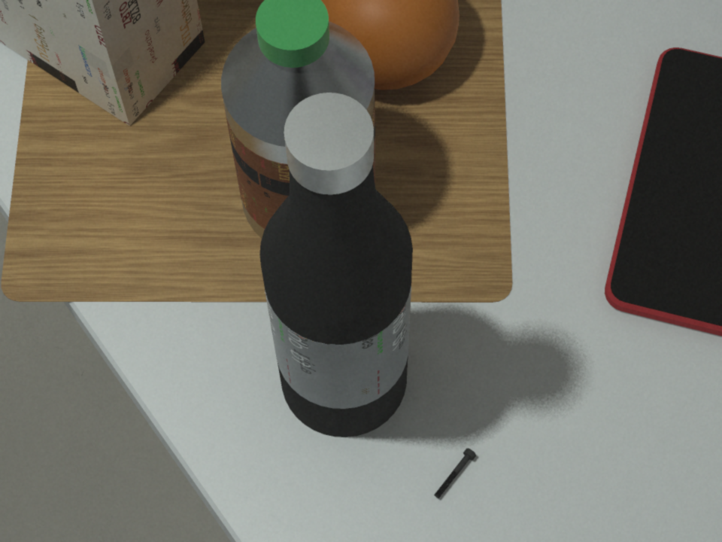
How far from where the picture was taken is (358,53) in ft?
2.12

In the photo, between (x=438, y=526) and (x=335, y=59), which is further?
(x=438, y=526)

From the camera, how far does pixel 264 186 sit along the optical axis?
26.67 inches

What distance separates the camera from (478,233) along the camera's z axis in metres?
0.74

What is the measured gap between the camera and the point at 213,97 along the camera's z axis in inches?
30.37

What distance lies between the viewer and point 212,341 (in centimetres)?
71.4

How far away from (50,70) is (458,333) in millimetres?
254

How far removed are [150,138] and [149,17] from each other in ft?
0.23

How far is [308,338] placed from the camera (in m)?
0.59

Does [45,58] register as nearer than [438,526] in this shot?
No

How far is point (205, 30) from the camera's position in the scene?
789 millimetres

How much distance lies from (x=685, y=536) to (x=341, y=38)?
0.27m

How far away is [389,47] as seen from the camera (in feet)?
2.36

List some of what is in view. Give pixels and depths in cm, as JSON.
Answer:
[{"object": "bolt", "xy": [456, 471], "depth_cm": 68.1}]

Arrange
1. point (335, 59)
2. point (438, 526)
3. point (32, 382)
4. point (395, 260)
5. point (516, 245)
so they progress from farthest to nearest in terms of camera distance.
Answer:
point (32, 382)
point (516, 245)
point (438, 526)
point (335, 59)
point (395, 260)

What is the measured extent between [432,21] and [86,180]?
0.19 m

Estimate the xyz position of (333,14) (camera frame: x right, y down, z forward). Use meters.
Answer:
(-0.013, -0.125, 0.725)

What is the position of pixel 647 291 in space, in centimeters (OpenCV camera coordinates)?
(13.8, 1.0, 71.4)
